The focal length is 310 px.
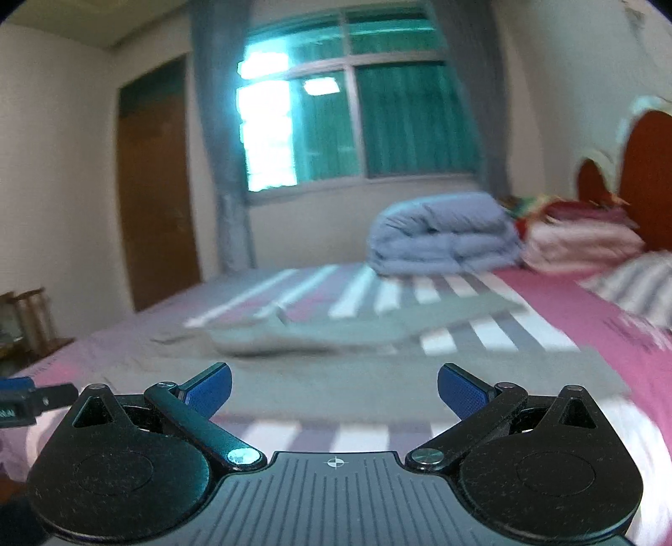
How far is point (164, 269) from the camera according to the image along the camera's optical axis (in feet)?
7.112

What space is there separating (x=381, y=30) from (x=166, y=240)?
2242mm

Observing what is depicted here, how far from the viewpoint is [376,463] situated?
0.179 ft

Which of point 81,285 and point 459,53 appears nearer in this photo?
point 459,53

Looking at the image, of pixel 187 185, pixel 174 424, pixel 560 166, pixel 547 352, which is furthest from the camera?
pixel 187 185

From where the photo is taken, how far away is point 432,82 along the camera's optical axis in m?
1.715

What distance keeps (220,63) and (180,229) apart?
49.07 inches

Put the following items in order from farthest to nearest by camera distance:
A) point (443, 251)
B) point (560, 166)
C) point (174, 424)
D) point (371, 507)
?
point (560, 166) → point (443, 251) → point (174, 424) → point (371, 507)

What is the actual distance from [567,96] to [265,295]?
1.808 metres

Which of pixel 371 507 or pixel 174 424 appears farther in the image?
pixel 174 424

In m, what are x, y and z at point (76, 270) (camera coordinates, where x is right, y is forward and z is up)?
(-2.000, 1.746, 0.136)

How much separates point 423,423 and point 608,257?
103.0 cm

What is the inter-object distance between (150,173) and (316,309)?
2086 mm

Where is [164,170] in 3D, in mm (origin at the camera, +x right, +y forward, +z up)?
(-1319, 1971, 883)

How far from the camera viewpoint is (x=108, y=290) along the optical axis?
81.98 inches

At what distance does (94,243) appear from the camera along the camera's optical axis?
75.53 inches

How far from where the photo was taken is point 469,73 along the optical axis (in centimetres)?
149.4

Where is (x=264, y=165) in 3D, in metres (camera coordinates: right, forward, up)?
(-0.519, 2.010, 0.850)

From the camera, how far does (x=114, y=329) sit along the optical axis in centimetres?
75.2

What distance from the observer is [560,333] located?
1.489 feet

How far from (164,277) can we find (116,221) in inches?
28.25

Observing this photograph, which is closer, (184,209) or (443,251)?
(443,251)

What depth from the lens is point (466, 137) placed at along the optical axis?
1771 millimetres
